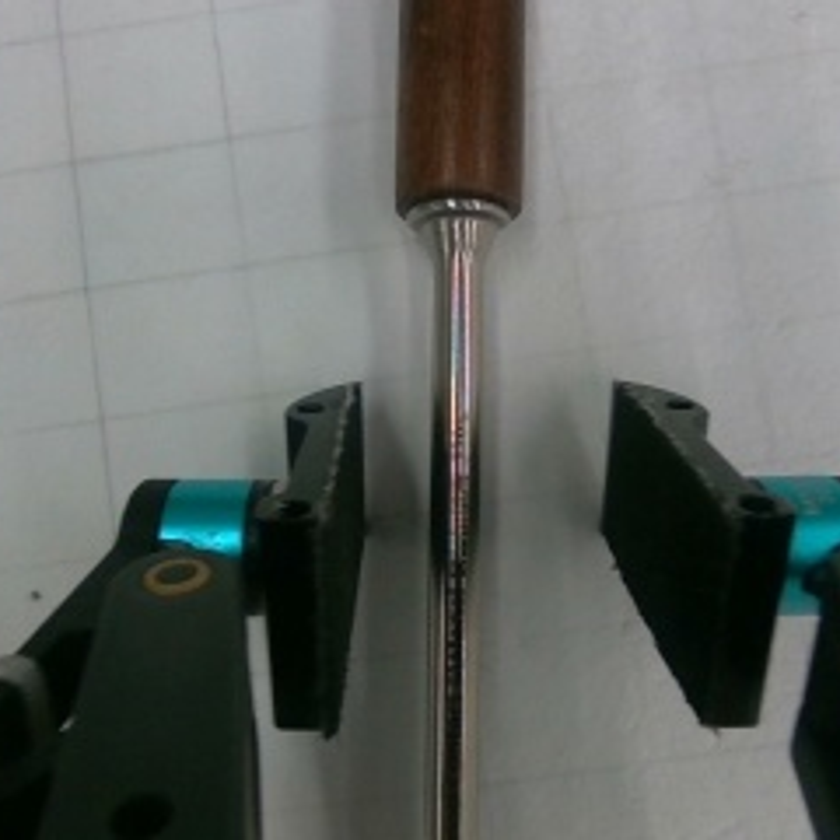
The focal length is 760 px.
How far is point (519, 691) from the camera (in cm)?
10.5
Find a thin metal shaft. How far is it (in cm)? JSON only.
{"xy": [456, 222], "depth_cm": 10.0}
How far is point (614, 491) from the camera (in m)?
0.093
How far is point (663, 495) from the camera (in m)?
0.078
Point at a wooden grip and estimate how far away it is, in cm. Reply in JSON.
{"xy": [474, 131], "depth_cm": 9.7}
